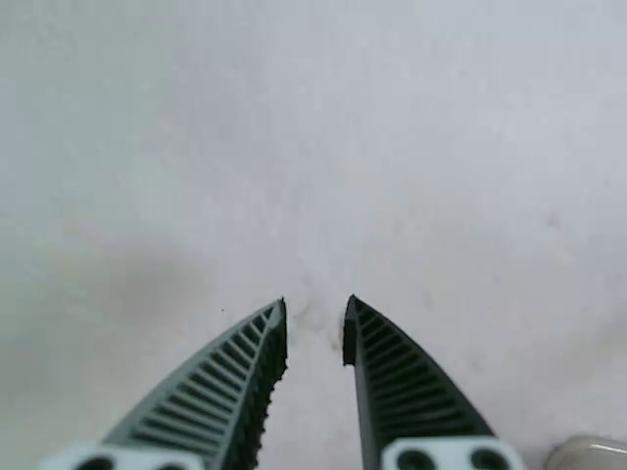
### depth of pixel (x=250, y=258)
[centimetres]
Roughly 19.9cm.

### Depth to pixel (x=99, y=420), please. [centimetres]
That's 21.7cm.

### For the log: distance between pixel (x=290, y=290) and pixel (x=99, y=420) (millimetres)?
Best guess: 114mm.

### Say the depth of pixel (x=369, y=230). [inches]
Looks like 7.8in.

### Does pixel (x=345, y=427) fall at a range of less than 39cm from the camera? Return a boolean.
True

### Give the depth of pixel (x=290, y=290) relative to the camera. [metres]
0.204m from the camera.

